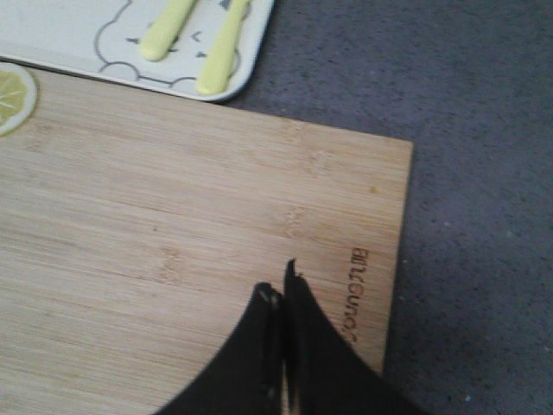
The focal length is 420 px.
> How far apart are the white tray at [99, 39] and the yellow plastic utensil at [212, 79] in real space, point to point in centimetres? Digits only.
9.8
